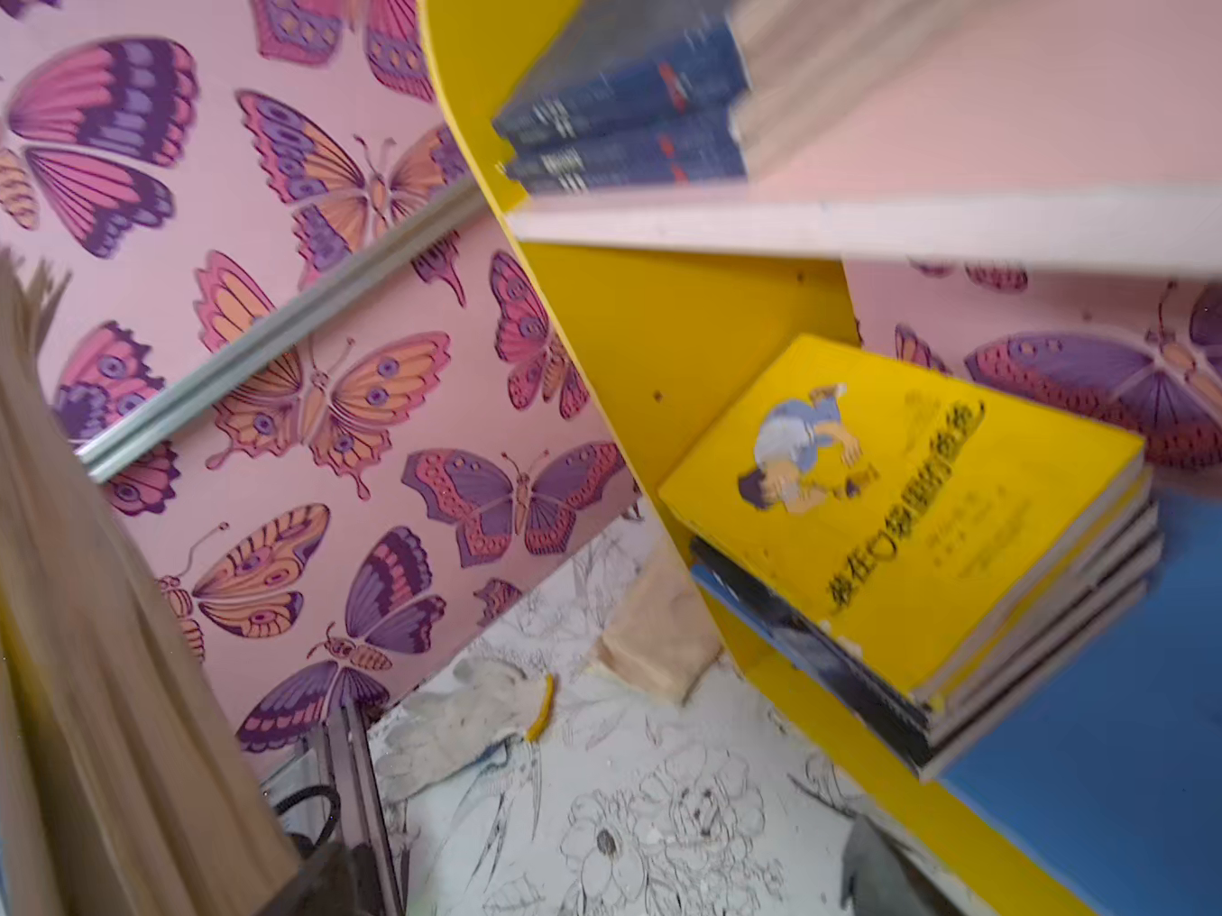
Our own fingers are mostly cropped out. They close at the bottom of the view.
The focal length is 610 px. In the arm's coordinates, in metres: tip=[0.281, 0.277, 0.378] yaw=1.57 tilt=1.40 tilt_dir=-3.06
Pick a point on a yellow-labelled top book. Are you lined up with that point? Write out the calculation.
Yellow-labelled top book: pixel (901, 493)
Where the gripper would land, going straight down: below the picture
Error right in the picture: about 0.107 m
Error up in the picture: about 0.211 m
Picture right, in the arm's axes = (cos(yaw), sin(yaw)) = (cos(1.57), sin(1.57)) = (0.001, 1.000)
Picture up, in the arm's axes = (-sin(yaw), cos(yaw)) = (-1.000, 0.001)
Move = error right * picture right + error up * picture up = 0.107 * (0.001, 1.000) + 0.211 * (-1.000, 0.001) = (-0.211, 0.107) m
Goal = tip + move = (0.281, 0.277) + (-0.211, 0.107) = (0.070, 0.384) m
Length of the move = sqrt((-0.211)^2 + 0.107^2) = 0.237 m
Lined up (within 0.02 m)? 0.237 >= 0.02, so no
